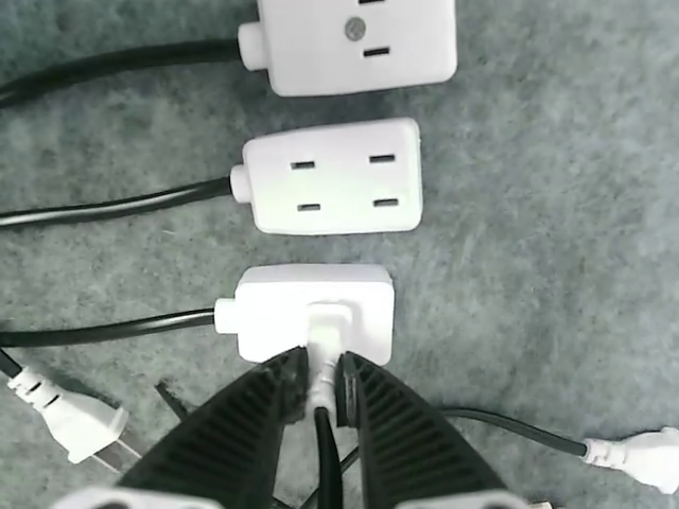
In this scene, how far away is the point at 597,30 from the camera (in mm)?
133

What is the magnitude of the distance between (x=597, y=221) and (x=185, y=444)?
138 mm

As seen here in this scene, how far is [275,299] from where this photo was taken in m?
0.144

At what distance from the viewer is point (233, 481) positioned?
0.080 metres

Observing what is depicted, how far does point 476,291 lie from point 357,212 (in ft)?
0.197

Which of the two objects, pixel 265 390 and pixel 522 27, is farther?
pixel 522 27

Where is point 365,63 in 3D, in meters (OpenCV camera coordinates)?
(0.004, -0.046, 0.116)

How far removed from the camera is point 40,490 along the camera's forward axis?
19.4 centimetres

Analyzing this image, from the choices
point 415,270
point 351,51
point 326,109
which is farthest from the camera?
point 415,270

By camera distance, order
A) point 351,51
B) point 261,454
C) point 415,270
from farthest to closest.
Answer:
point 415,270 → point 351,51 → point 261,454

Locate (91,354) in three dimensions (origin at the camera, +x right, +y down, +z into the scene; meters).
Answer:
(-0.090, 0.035, 0.169)

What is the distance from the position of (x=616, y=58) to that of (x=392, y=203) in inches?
3.04

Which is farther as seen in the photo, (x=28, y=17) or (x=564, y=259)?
(x=564, y=259)

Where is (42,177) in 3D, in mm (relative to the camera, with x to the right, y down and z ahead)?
(-91, -23, 142)

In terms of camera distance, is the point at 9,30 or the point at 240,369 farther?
the point at 240,369

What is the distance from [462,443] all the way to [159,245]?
11.1 cm

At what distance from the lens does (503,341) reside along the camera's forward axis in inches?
6.83

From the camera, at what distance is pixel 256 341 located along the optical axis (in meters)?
0.148

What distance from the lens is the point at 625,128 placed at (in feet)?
0.474

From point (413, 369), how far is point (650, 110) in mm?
113

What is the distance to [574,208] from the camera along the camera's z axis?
0.154 m

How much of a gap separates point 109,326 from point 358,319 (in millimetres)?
85

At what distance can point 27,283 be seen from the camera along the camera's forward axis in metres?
0.156
